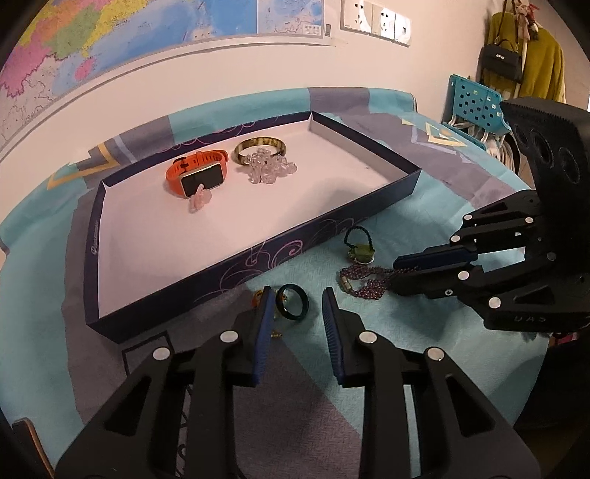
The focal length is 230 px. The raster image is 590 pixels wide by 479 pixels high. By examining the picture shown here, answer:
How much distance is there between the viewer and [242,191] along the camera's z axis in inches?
8.08

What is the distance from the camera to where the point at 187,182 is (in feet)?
0.61

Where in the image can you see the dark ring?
(292, 302)

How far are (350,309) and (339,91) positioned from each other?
0.44 metres

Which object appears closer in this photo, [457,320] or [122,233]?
[457,320]

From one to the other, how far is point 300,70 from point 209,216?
1.119ft

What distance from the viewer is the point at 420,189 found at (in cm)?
22.4

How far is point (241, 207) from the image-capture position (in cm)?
19.1

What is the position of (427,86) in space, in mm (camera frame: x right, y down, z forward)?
(427, -497, 529)

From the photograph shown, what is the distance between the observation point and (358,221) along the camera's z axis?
0.18m

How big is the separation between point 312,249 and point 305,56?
1.241ft

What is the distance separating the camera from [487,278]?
90 millimetres

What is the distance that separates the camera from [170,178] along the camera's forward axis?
0.619 ft

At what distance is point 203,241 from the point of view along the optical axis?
0.538 feet

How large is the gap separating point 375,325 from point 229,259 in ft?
0.31

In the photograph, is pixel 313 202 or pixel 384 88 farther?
pixel 384 88

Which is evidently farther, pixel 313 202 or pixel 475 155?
pixel 475 155

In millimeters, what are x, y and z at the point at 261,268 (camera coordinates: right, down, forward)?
(-23, 19, 143)
